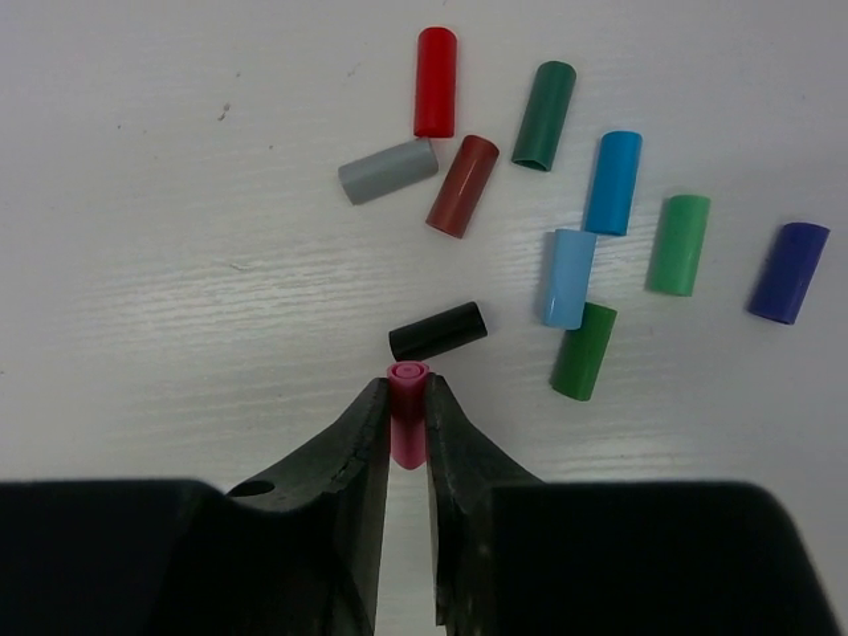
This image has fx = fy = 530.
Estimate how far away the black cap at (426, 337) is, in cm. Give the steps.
True size ≈ 3.1 cm
Edge pixels: (391, 351), (483, 317)
Size in the image = √((483 - 391)² + (351 - 317)²) = 98 px
Depth = focal length × true size / size in the image = 530 × 3.1 / 98 = 16.8 cm
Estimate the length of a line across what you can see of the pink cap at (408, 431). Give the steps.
True size ≈ 3.3 cm
Edge pixels: (408, 362), (408, 469)
Size in the image = 469 - 362 = 107 px
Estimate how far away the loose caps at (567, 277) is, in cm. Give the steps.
True size ≈ 3.1 cm
Edge pixels: (559, 329), (576, 231)
Size in the image = √((576 - 559)² + (329 - 231)²) = 99 px
Depth = focal length × true size / size in the image = 530 × 3.1 / 99 = 16.6 cm
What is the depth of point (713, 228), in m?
0.165
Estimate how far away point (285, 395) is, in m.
0.178
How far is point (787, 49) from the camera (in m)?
0.159
